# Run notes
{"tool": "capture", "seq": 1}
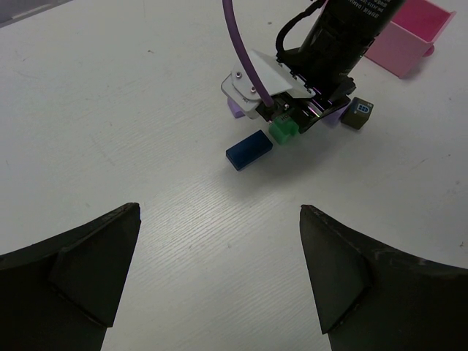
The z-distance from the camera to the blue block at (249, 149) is 0.390 metres.
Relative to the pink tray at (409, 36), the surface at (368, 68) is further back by 0.064 metres.
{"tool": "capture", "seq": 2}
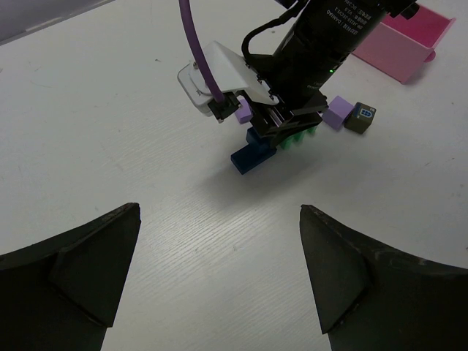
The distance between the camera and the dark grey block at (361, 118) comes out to 0.402 metres.
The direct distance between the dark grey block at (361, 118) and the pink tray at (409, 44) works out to 0.131 metres.
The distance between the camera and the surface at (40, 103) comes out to 0.443 metres.
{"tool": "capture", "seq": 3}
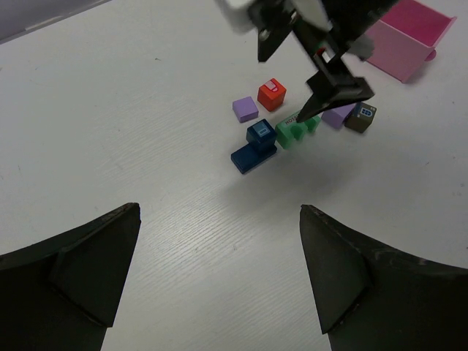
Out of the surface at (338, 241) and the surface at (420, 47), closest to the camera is the surface at (338, 241).
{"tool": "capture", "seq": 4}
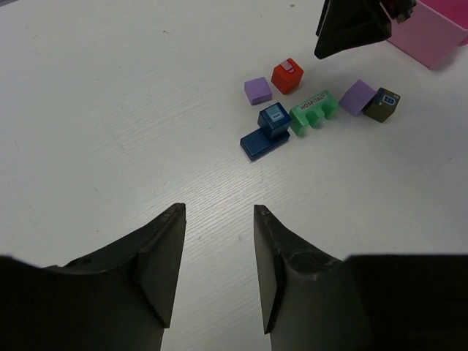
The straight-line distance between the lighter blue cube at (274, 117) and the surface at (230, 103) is 0.083 metres.
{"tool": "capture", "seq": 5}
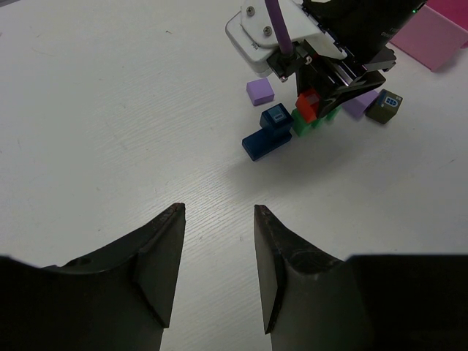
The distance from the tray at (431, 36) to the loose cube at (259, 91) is 0.247 metres.
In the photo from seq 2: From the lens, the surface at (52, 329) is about 0.079 metres away.
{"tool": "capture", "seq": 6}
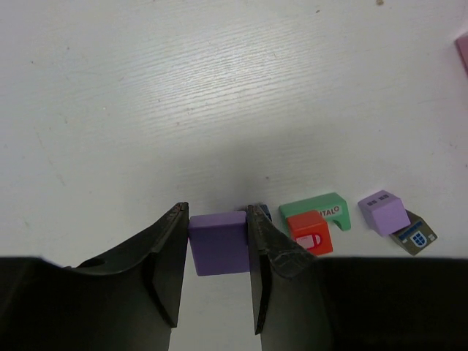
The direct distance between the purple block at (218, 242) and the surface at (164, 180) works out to 0.158 metres.
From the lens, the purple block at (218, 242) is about 0.147 metres away.
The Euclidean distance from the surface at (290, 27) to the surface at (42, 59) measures 0.232 metres.
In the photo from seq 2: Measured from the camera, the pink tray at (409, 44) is 0.407 metres away.
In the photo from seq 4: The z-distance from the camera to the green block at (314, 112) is 0.365 metres.
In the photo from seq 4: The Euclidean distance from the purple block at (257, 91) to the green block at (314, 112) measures 0.083 metres.
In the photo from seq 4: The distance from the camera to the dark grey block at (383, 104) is 0.371 metres.
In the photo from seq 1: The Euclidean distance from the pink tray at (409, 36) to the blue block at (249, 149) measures 0.276 metres.
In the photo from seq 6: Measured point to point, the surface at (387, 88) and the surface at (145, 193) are 0.257 metres apart.
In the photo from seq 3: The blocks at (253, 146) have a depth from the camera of 0.392 metres.
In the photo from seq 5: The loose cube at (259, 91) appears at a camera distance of 0.392 metres.
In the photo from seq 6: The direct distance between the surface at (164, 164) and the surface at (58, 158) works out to 0.106 metres.
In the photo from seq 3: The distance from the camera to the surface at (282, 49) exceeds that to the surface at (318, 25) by 0.285 metres.
